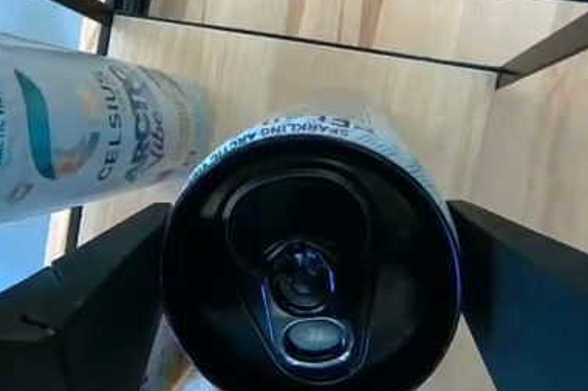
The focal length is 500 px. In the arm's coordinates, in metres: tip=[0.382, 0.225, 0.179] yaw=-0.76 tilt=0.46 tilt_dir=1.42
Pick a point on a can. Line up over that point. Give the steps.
Can: at (311, 255)
Spot straight below the gripper: (311, 226)
Offset right in the image ≈ 0.004 m
Offset up in the image ≈ -0.002 m
Image right, in the arm's axes = (cos(yaw), sin(yaw)) = (cos(-0.76), sin(-0.76)) = (0.725, -0.689)
Image up, in the arm's axes = (-sin(yaw), cos(yaw)) = (0.689, 0.725)
Move = offset right × image right + offset up × image up = 0.004 × (0.725, -0.689) + (-0.002) × (0.689, 0.725) = (0.002, -0.004) m
Target = tip + move = (0.382, 0.225) + (0.002, -0.004) = (0.384, 0.221) m
Distance to move = √(0.002² + (-0.004)²) = 0.004 m
Already lined up (within 0.02 m)? 0.004 < 0.02, so yes
